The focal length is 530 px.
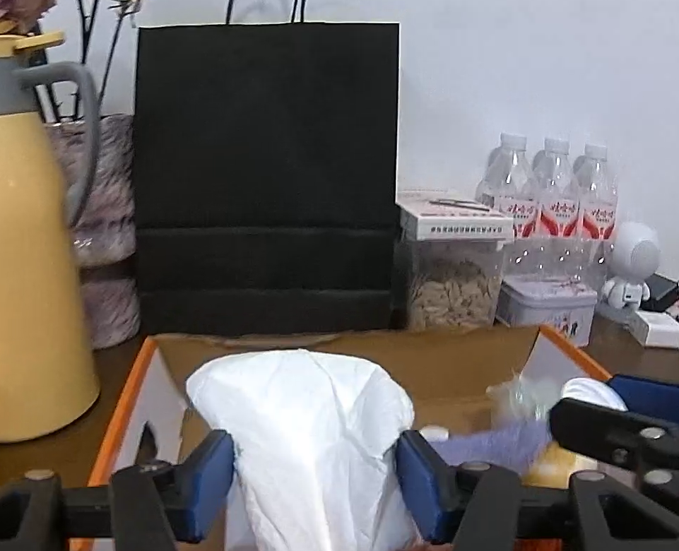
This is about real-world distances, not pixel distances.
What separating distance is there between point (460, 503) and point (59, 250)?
364mm

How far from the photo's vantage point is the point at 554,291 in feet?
1.842

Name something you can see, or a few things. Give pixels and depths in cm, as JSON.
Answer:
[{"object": "white robot toy", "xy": [633, 261], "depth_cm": 62.7}, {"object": "open cardboard box", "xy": [456, 357], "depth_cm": 43.3}, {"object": "tin", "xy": [548, 307], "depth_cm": 54.5}, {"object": "white crumpled bag", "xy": [315, 431], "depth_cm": 14.7}, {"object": "black paper bag", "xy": [269, 176], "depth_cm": 49.7}]

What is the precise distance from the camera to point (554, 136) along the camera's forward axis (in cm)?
63.6

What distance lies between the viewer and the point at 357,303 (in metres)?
0.535

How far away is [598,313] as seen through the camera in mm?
673

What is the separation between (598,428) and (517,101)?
0.555m

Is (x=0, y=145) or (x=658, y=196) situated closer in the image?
(x=0, y=145)

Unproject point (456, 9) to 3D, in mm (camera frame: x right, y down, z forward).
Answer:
(145, -327, 574)

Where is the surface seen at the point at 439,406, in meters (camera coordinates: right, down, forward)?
(0.086, 0.112, 0.437)

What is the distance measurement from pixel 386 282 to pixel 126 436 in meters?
0.320

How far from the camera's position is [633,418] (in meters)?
0.144

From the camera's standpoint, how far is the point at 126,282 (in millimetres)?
524

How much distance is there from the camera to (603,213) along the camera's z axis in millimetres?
616

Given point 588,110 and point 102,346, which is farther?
point 588,110

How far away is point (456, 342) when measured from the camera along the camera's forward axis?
0.428 meters

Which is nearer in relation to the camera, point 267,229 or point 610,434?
point 610,434

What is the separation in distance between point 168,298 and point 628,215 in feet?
2.072
